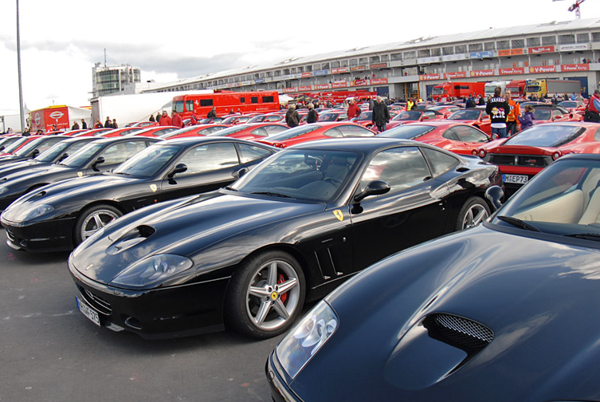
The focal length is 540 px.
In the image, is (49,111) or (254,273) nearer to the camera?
(254,273)

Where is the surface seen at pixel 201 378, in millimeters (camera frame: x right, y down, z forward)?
(-621, 1117, 3459)

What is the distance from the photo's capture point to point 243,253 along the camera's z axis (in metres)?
3.78

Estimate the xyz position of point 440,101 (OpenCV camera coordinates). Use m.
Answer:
(12.53, -8.90, 48.29)

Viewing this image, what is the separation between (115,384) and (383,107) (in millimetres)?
15343

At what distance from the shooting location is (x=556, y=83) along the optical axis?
63730mm

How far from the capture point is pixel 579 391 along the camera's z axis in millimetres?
1753

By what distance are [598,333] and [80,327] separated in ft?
12.5

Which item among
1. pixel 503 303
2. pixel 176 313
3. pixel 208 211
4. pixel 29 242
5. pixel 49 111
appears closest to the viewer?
pixel 503 303

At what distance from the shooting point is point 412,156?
520cm

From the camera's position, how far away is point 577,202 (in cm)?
311

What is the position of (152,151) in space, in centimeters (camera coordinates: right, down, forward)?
(-200, -67, 726)

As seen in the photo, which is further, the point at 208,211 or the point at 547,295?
the point at 208,211

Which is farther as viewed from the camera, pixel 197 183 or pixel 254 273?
pixel 197 183

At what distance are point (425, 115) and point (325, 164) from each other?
22.6 meters

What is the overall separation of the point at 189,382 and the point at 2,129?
232 feet

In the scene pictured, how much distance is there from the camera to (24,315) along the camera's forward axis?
4.78 m

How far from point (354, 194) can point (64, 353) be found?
2506 millimetres

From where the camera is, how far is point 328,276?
4209 millimetres

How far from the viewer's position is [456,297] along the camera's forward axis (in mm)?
2350

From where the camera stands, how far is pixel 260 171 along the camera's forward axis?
5140mm

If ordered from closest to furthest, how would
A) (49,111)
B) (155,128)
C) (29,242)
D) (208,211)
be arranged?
(208,211) < (29,242) < (155,128) < (49,111)

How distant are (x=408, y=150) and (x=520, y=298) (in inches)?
121
